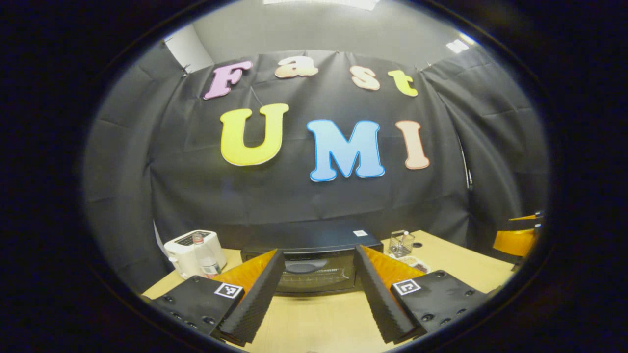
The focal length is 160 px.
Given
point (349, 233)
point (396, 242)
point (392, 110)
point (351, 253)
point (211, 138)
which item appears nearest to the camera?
point (351, 253)

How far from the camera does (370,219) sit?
68.2 centimetres

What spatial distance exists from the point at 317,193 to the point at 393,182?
0.38 metres

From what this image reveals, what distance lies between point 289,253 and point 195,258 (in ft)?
1.08

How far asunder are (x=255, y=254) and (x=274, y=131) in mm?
582

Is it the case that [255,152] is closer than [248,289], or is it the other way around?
[248,289]

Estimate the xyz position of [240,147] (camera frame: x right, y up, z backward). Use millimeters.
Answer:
(-341, 168, -659)

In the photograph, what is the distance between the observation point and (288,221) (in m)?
0.67

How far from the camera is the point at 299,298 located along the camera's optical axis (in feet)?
1.07

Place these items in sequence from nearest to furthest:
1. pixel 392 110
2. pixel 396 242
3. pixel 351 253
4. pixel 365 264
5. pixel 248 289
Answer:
pixel 248 289 < pixel 365 264 < pixel 351 253 < pixel 396 242 < pixel 392 110

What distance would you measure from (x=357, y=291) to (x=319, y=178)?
52.7 centimetres

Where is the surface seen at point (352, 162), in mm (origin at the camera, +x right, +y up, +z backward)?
(175, 91, -697)

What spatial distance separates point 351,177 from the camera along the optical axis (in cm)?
69.3

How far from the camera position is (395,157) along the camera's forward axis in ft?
2.34

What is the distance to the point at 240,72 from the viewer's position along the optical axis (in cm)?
72.4

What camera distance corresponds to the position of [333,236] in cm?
40.7

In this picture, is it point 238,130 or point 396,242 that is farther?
point 238,130

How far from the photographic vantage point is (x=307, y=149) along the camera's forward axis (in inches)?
27.38

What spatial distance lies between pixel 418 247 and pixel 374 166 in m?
0.48

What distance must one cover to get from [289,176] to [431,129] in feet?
3.11

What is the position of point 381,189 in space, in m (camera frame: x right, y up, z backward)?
(0.324, -0.051, -0.694)

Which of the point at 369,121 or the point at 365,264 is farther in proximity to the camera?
the point at 369,121

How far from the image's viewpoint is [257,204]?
0.67 metres
